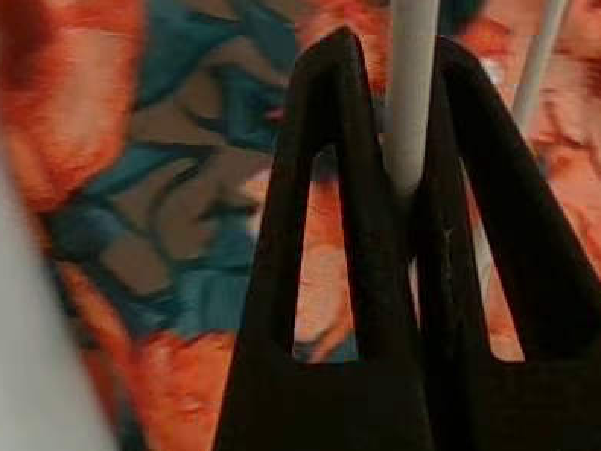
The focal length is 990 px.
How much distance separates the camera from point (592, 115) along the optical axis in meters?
0.466

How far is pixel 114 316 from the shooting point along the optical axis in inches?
12.61

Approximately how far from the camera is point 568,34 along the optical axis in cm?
44.9

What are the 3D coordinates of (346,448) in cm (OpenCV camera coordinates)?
(0.4, 1.7, 7.8)

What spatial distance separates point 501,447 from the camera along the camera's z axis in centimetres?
7.9

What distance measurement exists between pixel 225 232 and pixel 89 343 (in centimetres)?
6.5

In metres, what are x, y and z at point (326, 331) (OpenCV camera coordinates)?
(0.009, 0.037, 0.359)

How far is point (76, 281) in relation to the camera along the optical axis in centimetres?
31.5

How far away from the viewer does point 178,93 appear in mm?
349

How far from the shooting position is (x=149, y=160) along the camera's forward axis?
345 mm

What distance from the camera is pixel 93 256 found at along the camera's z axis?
32.4cm

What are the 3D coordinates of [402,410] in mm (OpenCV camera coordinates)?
(8, 14, 81)

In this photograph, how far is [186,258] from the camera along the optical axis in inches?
13.75
